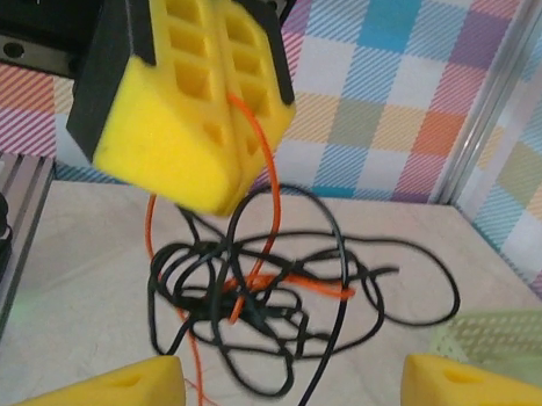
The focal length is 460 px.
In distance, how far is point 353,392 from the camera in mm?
461

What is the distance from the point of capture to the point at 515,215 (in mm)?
763

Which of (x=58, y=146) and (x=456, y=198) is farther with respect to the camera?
(x=456, y=198)

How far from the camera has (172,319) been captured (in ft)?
1.620

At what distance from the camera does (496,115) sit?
816 millimetres

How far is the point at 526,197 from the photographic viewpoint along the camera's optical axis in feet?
2.441

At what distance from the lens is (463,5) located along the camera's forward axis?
71.4cm

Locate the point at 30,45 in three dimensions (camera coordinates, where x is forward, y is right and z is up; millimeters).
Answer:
(152, -79, 52)

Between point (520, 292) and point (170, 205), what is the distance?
542 millimetres

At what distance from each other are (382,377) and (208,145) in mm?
447

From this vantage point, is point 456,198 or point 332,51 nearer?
point 332,51

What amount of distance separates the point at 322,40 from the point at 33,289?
1.700 feet

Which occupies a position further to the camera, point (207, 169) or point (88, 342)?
point (88, 342)

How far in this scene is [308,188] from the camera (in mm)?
851

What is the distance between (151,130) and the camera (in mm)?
111

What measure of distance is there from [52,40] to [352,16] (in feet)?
2.006

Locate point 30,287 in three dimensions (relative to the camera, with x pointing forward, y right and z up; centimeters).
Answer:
(49.2, -25.7, -9.0)

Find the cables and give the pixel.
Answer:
[257, 287]
